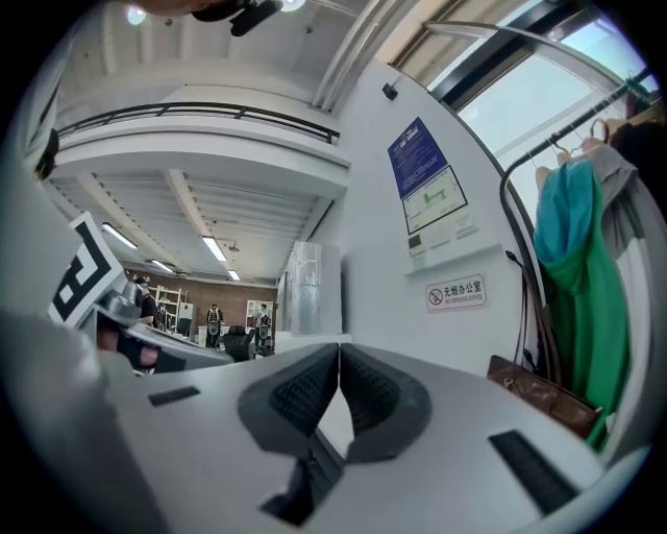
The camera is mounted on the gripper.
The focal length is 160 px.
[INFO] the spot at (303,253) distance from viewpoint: 1.123 meters
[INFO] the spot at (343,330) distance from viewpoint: 1.203 meters
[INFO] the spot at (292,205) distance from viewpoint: 2.161 meters
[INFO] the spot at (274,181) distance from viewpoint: 1.379 meters
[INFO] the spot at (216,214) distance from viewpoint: 2.100 meters
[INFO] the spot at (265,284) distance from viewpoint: 5.762 meters
